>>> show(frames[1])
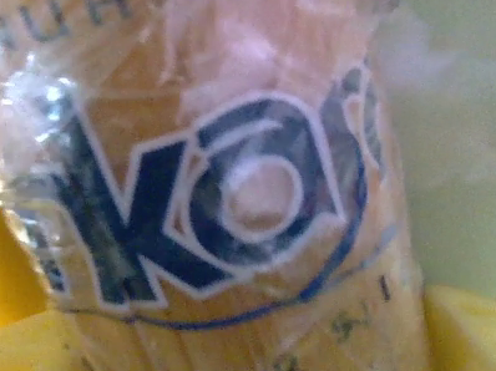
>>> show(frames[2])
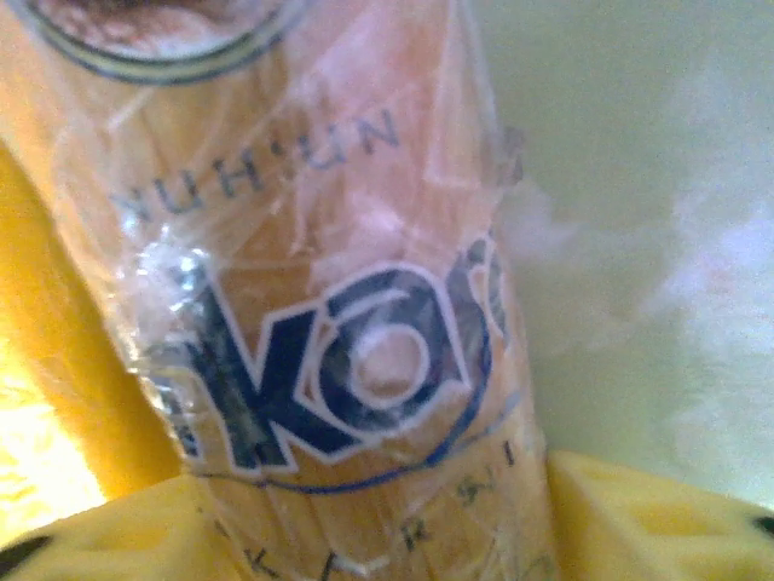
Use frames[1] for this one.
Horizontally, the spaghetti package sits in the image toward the left.
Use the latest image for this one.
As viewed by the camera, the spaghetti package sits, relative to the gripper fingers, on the left.
